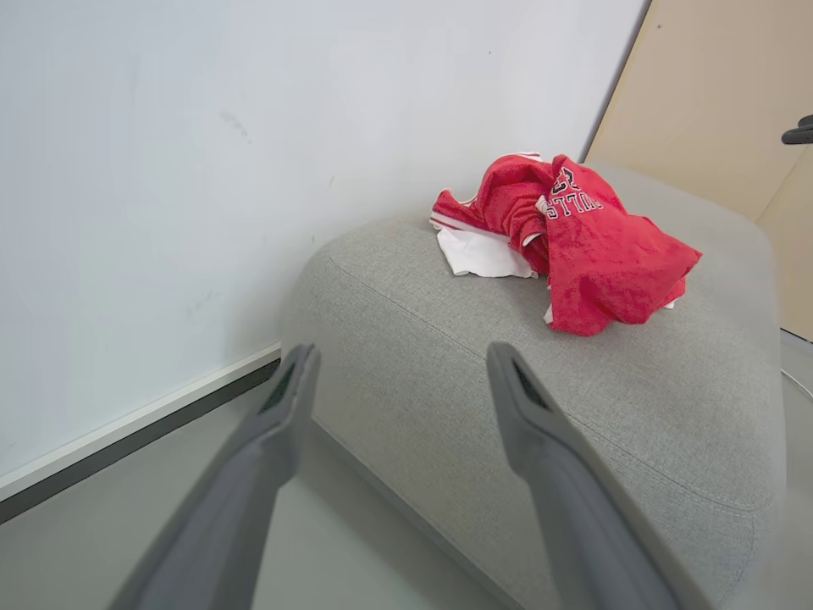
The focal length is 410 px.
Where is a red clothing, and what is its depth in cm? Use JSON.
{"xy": [616, 263], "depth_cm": 36.8}
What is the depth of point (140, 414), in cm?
57.2
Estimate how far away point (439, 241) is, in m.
0.511
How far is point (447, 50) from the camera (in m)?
0.688
